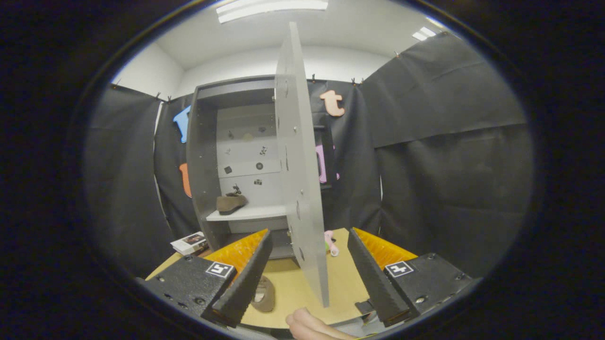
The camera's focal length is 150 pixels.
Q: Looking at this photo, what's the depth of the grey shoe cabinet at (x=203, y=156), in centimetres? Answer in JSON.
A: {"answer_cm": 54.8}
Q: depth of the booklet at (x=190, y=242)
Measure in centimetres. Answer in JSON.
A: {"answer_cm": 56.6}
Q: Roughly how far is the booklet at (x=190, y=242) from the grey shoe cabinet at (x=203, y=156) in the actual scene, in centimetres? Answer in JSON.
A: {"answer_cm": 53.0}
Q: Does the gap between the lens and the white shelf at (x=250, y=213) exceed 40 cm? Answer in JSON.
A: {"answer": true}
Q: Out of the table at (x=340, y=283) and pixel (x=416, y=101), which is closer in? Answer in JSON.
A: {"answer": "table at (x=340, y=283)"}
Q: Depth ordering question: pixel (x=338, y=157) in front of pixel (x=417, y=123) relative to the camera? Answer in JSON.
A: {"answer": false}
